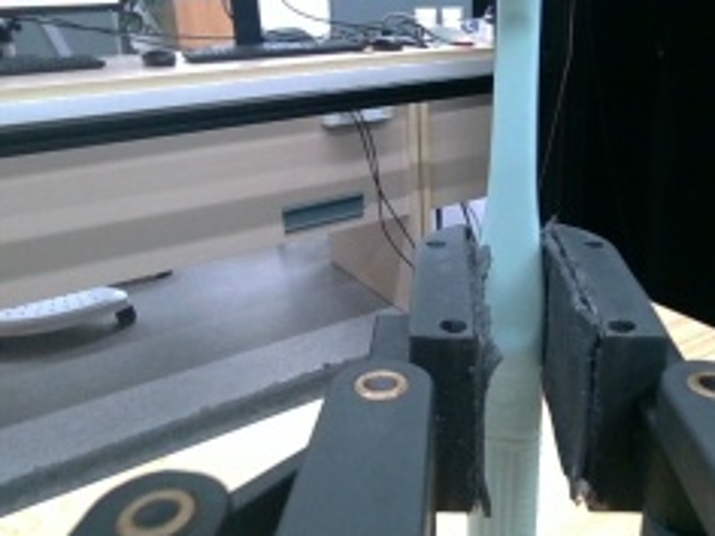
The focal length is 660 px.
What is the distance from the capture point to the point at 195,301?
212.6 cm

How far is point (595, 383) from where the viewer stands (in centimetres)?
7.5

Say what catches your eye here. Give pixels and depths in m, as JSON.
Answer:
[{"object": "pale toothbrush", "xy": [513, 186], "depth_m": 0.094}]

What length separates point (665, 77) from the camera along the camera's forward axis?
134.9cm

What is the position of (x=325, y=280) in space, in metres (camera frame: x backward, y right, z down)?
(-2.205, -0.097, 0.038)

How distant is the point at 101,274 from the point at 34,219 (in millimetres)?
171

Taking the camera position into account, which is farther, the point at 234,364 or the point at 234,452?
the point at 234,364

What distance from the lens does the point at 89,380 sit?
175.2 cm

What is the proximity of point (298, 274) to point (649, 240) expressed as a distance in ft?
3.839

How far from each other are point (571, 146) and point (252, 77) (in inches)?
31.02

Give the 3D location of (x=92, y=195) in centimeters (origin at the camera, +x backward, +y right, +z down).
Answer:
(-139.9, -52.8, -14.9)

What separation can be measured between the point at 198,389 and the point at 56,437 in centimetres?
30.9

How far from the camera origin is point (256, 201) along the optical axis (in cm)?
155.1

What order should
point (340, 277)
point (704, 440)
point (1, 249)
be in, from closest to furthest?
1. point (704, 440)
2. point (1, 249)
3. point (340, 277)

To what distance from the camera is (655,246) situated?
149.2 cm

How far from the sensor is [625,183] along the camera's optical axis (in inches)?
60.54

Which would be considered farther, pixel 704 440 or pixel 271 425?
pixel 271 425

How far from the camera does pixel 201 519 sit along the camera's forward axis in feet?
0.189
